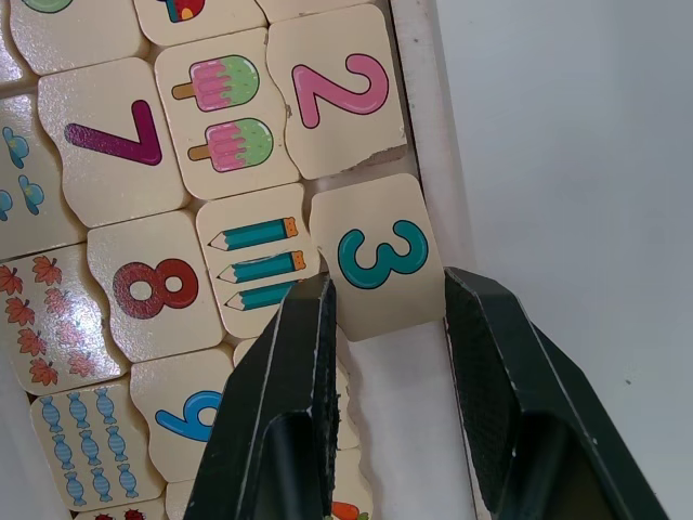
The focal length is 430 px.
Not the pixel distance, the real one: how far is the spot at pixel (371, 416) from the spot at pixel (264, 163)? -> My estimate is 7.3 centimeters.
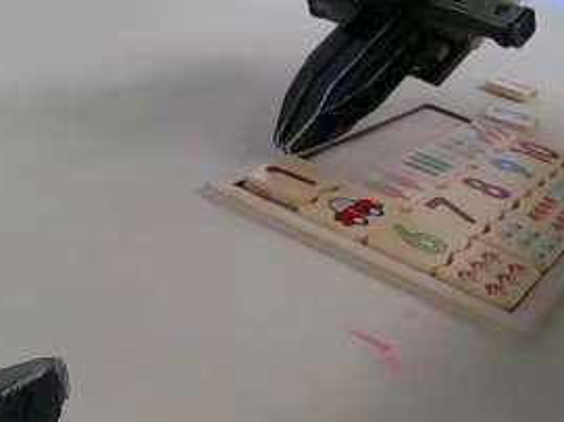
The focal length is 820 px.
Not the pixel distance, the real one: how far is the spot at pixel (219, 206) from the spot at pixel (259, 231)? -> My estimate is 2.1 centimeters.
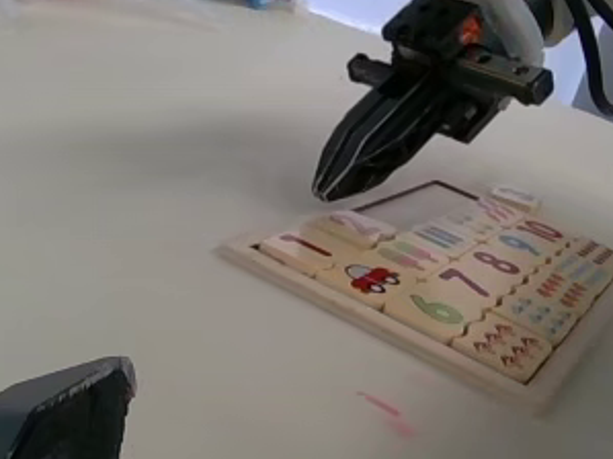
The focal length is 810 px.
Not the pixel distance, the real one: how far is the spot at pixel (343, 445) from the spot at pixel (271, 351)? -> My estimate is 4.5 centimeters.
